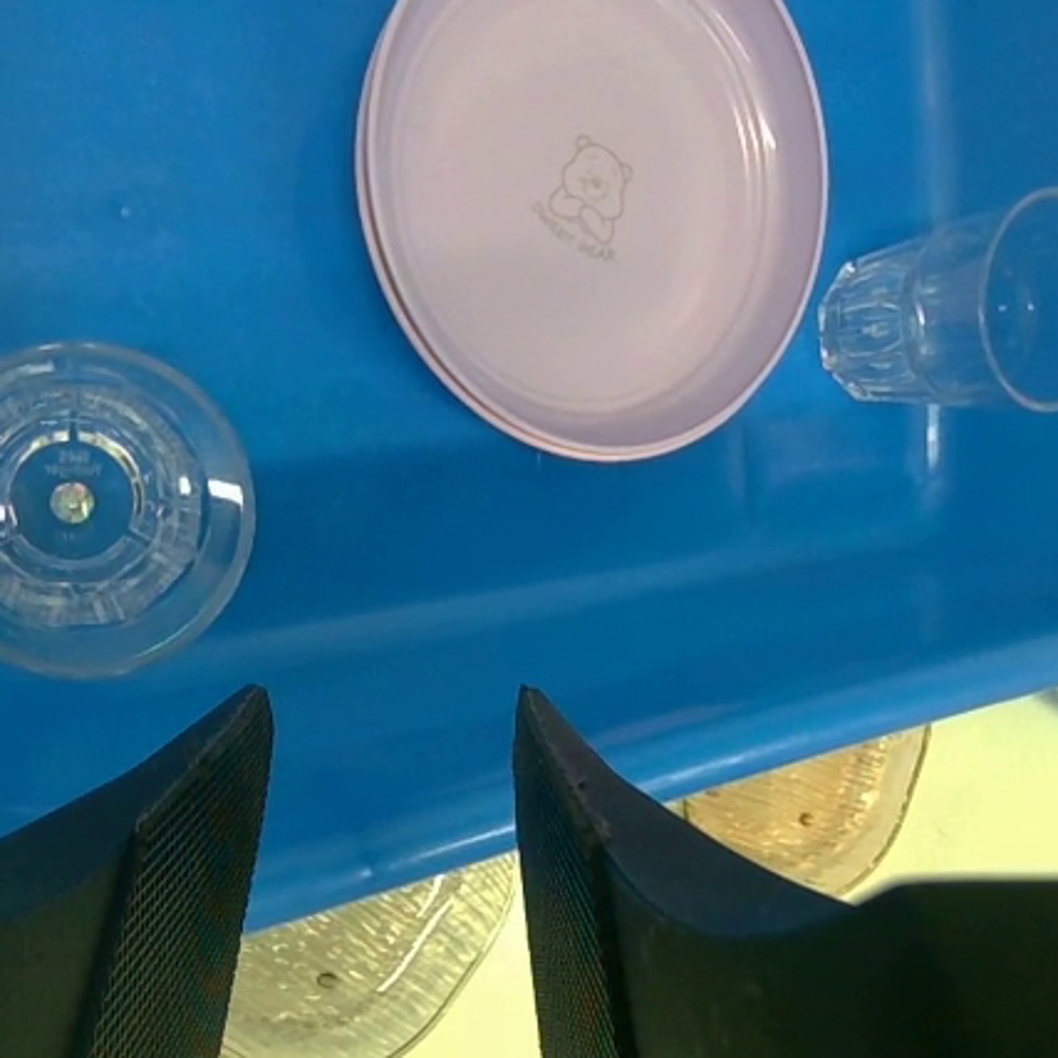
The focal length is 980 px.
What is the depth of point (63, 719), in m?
0.307
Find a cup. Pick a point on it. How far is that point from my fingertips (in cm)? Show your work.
Where the fingertips would meet: pixel (386, 703), depth ≈ 14.9 cm
Cup: pixel (997, 310), depth ≈ 37.3 cm
Forward = object depth - fingertip depth = 37.3 - 14.9 = 22.4 cm
Right of the fingertips ≈ 22.7 cm
Down from the fingertips ≈ -12.6 cm
Straight-line distance = √(forward² + right² + down²) = √(22.4² + 22.7² + (-12.6)²) = 34.3 cm
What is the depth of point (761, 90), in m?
0.371
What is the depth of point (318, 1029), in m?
0.382
